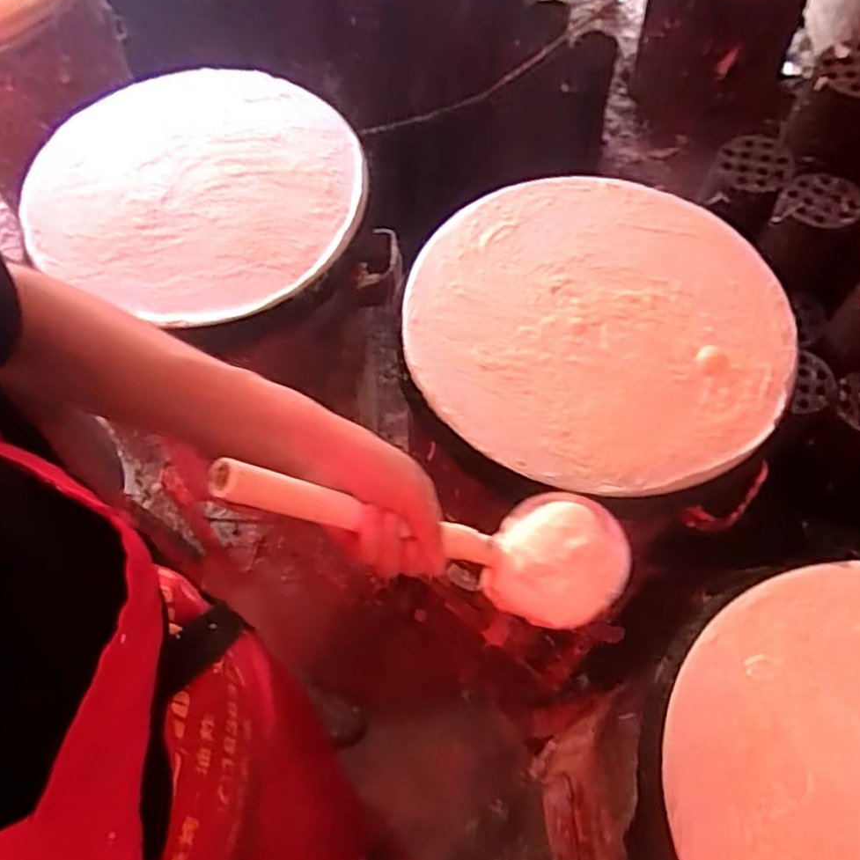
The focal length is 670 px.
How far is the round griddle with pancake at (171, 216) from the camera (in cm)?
75.0
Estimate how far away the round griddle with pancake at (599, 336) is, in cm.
65.7
